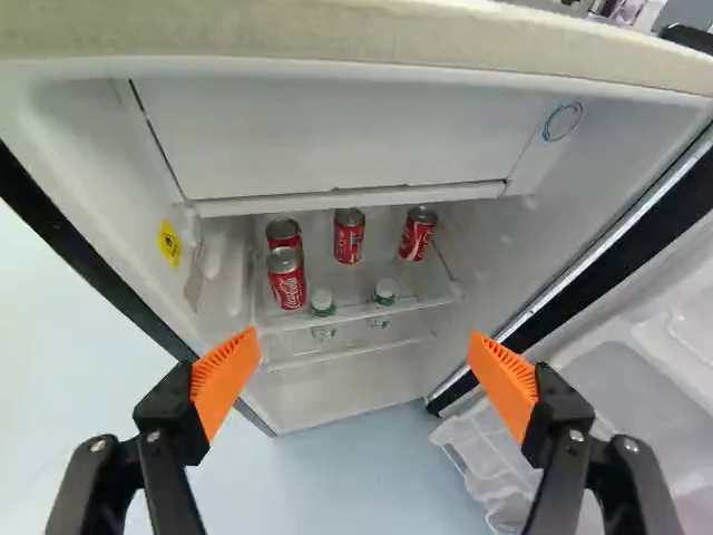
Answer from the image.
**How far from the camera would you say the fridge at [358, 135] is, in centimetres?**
21.8 centimetres, roughly.

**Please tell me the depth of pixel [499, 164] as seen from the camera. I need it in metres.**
Around 0.285 metres.

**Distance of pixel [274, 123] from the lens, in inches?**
7.6 inches, roughly.

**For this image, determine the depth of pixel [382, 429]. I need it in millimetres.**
That's 702 millimetres.

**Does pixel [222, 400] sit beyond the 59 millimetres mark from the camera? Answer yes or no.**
yes

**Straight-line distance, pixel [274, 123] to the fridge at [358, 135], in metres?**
I get 0.065 metres.

